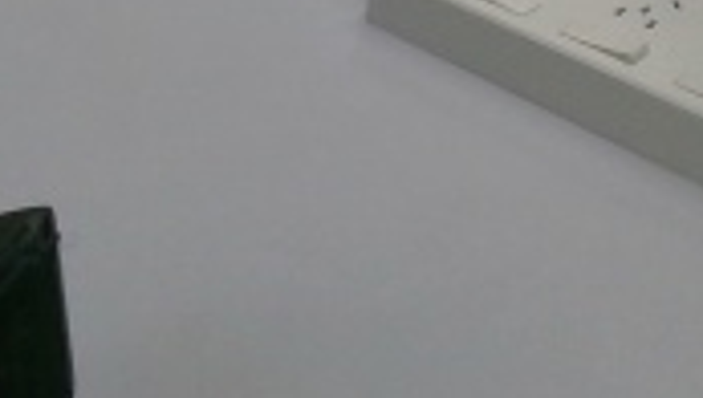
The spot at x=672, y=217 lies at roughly 27.7 cm from the camera.
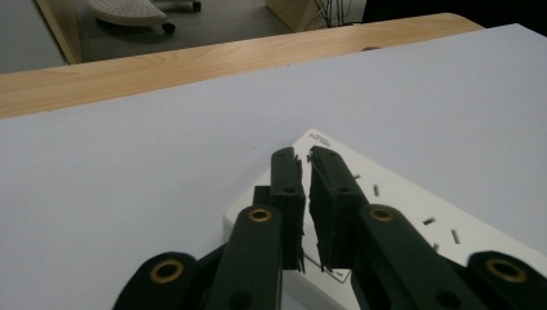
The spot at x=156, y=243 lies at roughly 14.9 cm from the camera.
